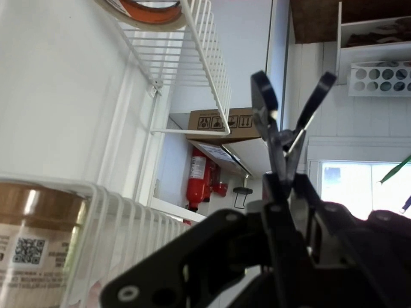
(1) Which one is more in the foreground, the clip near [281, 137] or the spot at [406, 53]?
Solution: Depth-wise, of the clip near [281, 137] and the spot at [406, 53], the nearer is the clip near [281, 137].
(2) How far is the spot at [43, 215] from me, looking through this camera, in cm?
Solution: From where the picture was taken, the spot at [43, 215] is about 14.3cm away.
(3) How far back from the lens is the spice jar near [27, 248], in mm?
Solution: The distance between the lens and the spice jar near [27, 248] is 136mm.
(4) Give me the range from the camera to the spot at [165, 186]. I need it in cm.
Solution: The camera is separated from the spot at [165, 186] by 115.4cm.
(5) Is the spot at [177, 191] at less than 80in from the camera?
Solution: yes
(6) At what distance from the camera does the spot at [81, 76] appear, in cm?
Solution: Measured from the camera, the spot at [81, 76] is 31.2cm away.
